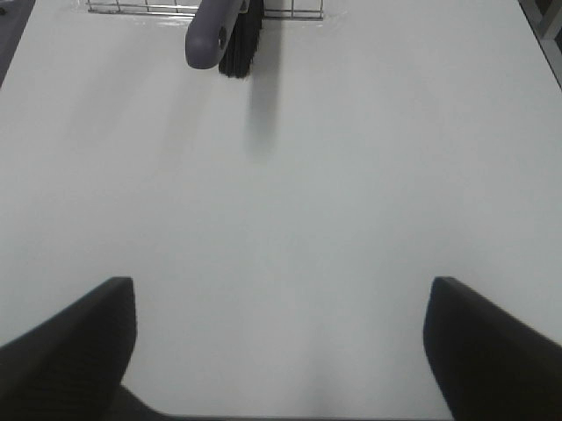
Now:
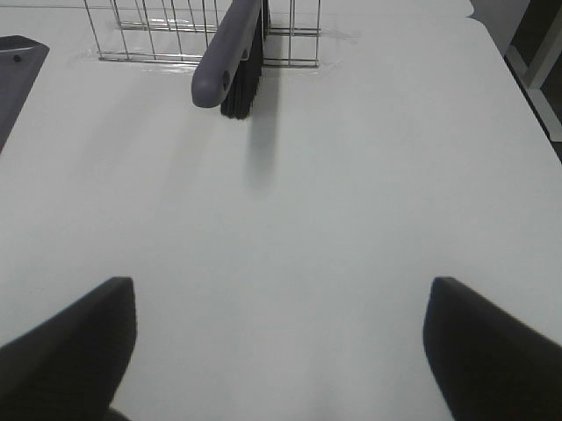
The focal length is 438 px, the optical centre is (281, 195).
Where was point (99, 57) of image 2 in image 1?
[88, 9]
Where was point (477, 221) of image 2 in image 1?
[488, 187]
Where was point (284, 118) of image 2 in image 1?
[287, 77]
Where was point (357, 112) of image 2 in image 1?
[365, 70]
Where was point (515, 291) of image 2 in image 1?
[525, 261]
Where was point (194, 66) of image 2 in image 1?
[189, 19]
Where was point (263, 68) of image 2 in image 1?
[264, 21]
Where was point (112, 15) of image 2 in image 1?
out of view
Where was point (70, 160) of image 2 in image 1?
[62, 123]
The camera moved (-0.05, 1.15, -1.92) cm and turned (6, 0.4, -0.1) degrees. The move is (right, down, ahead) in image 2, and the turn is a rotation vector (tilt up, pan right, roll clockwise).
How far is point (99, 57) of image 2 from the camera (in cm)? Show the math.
Match in image 1: (88, 9)
Lens distortion: small
Without the rotation = (88, 9) rotated by (-6, -0.4, 0.1) degrees = (92, 60)
Disparity in x = 92 - 99 = -7 px, too small to triangulate
Estimated depth: about 60.3 cm
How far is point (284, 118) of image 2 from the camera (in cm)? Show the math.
Match in image 1: (287, 77)
Lens distortion: small
Without the rotation = (287, 77) rotated by (-6, -0.4, 0.1) degrees = (284, 125)
Disparity in y = 125 - 118 = 7 px, too small to triangulate
Estimated depth: about 53.4 cm
